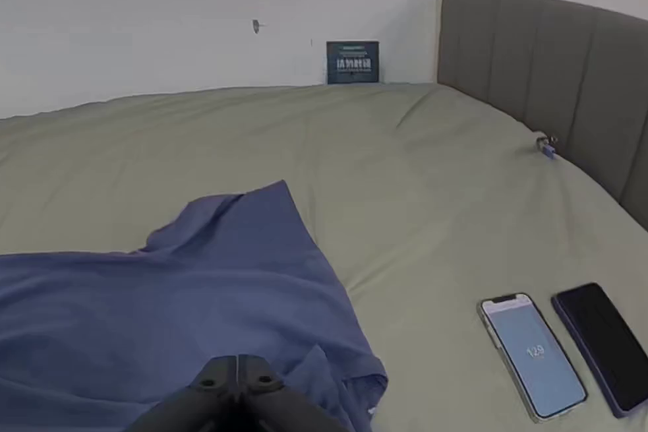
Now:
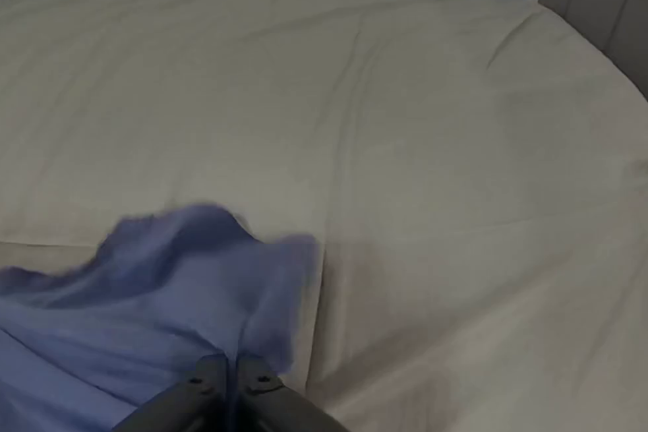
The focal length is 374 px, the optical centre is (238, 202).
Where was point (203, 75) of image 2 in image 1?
[215, 161]
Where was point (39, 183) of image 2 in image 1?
[123, 224]
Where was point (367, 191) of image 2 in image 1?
[331, 201]
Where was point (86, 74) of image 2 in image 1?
[129, 167]
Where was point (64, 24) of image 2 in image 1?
[92, 140]
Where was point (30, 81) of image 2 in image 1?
[84, 174]
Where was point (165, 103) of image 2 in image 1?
[196, 178]
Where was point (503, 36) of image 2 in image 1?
[406, 111]
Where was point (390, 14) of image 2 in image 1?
[326, 113]
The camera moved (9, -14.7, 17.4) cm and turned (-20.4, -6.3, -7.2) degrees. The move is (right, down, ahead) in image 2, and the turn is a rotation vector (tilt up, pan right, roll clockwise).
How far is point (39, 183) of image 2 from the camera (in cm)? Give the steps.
Same point in image 1: (123, 224)
Lens distortion: too large to triangulate
Estimated depth ≈ 31.9 cm
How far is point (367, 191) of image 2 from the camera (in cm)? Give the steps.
Same point in image 1: (331, 201)
Lens distortion: small
Without the rotation = (331, 201) rotated by (20.4, 6.3, 7.2) degrees = (392, 76)
Parallax in y = 76 - 191 = -115 px
Pixels from centre = 76 - 202 = -126 px
Depth = (focal length * move down - pixels from centre * move ahead) / parallax = (374 * (-14.7) - (-126) * 17.4) / (-115) = (-5497.8 - (-2192.4)) / (-115) = -3305.4 / (-115) = 28.7 cm
